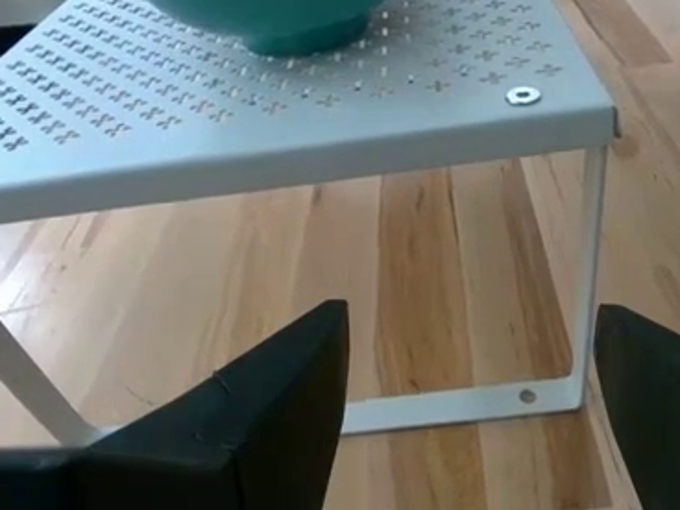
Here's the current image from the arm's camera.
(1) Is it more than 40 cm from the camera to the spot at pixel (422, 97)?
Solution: no
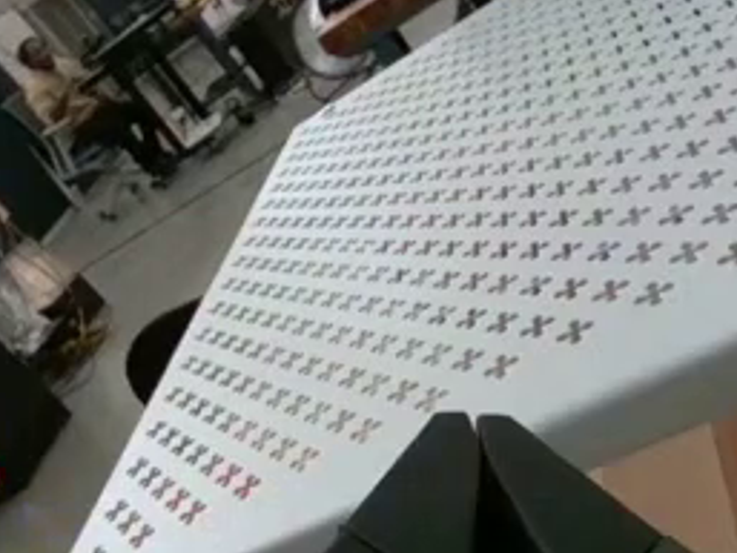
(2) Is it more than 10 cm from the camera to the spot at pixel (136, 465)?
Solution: yes
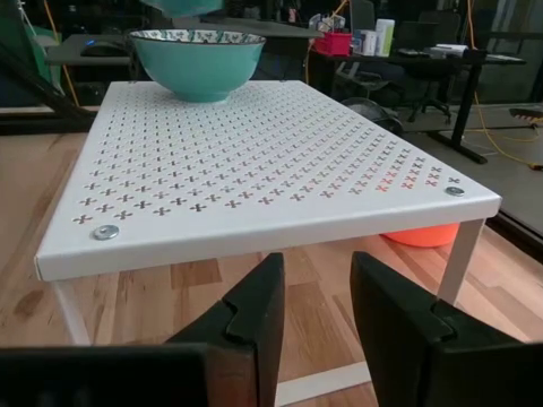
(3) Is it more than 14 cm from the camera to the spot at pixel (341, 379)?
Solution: yes
